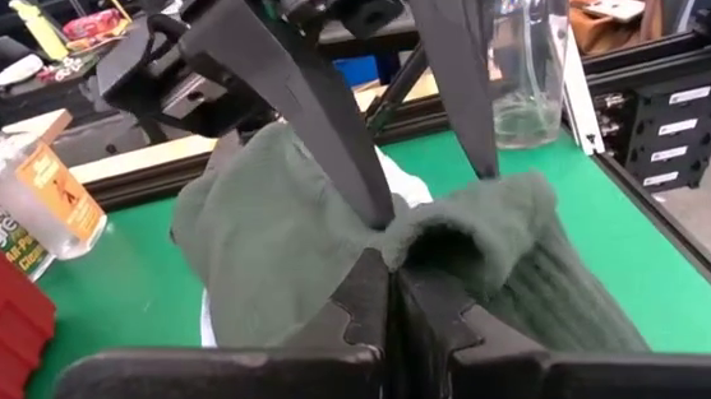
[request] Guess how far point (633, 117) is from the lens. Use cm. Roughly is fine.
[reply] That's 52cm.
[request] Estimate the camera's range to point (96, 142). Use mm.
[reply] That's 2244mm.
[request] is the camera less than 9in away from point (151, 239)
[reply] No
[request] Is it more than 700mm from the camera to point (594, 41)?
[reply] Yes
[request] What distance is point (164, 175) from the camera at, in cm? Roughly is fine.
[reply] That's 60cm.
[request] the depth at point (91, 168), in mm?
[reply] 698mm.
